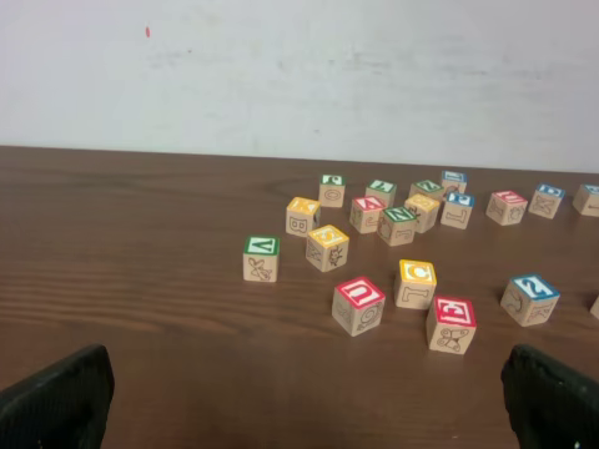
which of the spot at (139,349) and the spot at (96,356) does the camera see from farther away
the spot at (139,349)

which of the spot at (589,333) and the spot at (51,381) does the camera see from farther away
the spot at (589,333)

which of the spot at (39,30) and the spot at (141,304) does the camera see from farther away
the spot at (39,30)

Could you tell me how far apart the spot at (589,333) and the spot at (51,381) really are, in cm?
around 39.3 cm

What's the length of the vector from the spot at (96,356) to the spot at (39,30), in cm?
around 60.7 cm

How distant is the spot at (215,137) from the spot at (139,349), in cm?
around 38.2 cm

